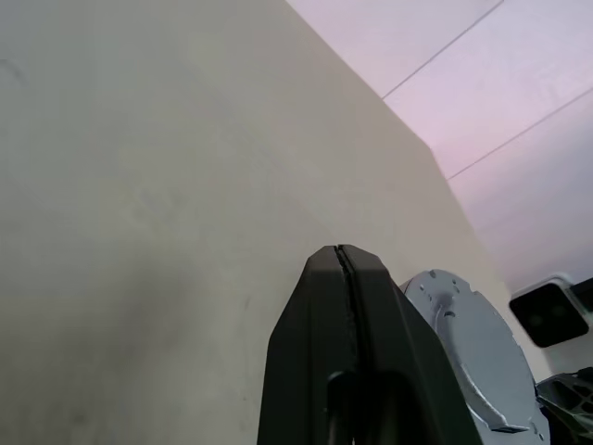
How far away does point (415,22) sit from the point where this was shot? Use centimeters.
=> roughly 66.9 centimeters
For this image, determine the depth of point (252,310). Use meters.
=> roughly 0.183 meters
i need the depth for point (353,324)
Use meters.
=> roughly 0.066 meters
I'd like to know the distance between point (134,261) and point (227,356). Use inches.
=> roughly 2.2 inches
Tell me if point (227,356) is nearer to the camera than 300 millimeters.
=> yes
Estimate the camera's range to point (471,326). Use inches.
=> roughly 6.0 inches
